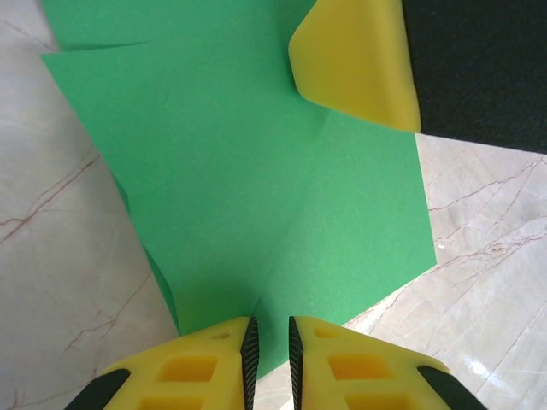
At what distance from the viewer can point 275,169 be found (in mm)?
92

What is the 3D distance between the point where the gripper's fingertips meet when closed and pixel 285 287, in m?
0.013

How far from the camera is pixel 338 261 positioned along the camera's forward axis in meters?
0.106

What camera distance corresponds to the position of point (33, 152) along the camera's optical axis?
0.068 metres

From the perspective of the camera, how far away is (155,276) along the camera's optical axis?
3.19 inches

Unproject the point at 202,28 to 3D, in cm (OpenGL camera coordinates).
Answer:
(-1.6, 4.3, -8.0)

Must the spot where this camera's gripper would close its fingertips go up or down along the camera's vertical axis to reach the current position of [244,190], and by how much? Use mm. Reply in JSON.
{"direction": "up", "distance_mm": 39}

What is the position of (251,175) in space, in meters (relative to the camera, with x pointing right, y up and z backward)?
(-0.004, 0.008, -0.089)

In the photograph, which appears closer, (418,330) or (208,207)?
(208,207)

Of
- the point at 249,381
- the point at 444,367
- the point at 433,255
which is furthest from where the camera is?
the point at 433,255

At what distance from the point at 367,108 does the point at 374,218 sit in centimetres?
5.1

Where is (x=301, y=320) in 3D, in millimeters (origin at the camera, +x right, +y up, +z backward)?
(8, -28, -83)

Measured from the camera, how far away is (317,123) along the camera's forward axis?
9.7 cm

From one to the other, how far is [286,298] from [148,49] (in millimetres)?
74

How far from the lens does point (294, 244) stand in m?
0.098

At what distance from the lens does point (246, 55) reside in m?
0.085

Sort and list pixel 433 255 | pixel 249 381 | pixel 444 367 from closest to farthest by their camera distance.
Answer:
pixel 444 367 < pixel 249 381 < pixel 433 255

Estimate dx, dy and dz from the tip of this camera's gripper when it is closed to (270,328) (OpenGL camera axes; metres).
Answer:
(0.000, 0.000, -0.004)

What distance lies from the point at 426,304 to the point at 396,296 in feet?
0.058

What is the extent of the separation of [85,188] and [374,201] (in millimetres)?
83

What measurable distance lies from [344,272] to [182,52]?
7.8 centimetres

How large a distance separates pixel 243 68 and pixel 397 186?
0.212 ft

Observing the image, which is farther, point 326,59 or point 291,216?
point 291,216

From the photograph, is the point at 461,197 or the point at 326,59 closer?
the point at 326,59

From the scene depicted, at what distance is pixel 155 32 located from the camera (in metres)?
0.075

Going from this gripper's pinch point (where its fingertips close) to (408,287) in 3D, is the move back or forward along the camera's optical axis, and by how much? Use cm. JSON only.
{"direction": "forward", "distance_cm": 2.8}

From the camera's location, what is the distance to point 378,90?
0.063 m
